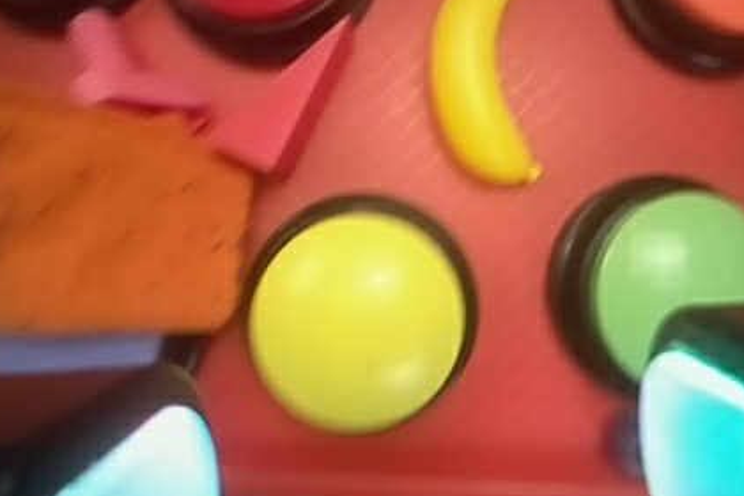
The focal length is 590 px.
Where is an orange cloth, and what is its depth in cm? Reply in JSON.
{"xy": [59, 217], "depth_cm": 16.4}
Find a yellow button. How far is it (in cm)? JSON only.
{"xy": [356, 305], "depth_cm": 19.3}
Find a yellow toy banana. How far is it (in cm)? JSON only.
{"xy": [475, 119], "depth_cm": 21.4}
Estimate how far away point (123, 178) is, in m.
0.176
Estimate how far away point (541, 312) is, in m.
0.230
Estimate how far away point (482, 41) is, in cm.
21.8
